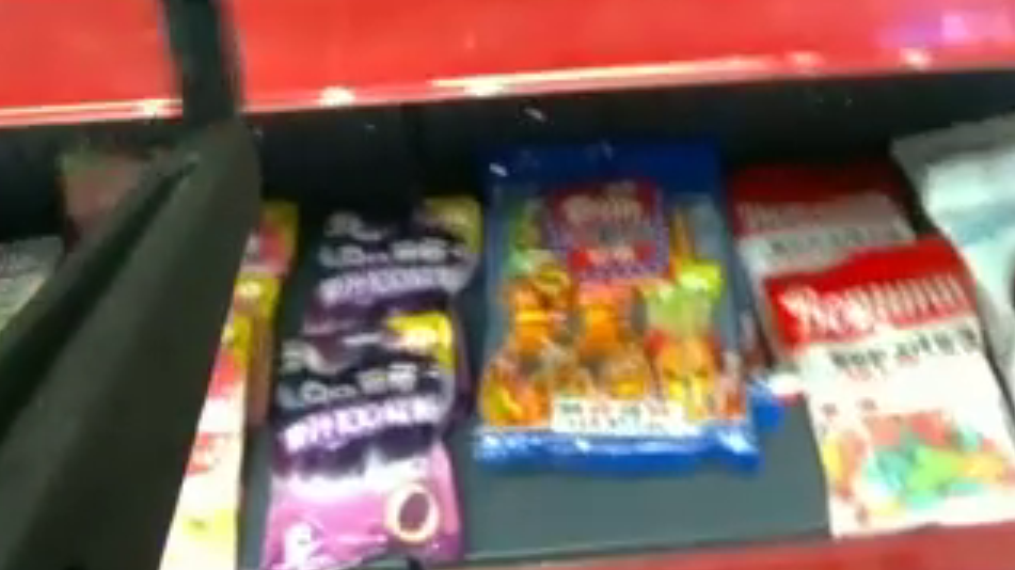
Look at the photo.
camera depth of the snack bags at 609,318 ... 0.628 metres
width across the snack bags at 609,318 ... 0.155 metres
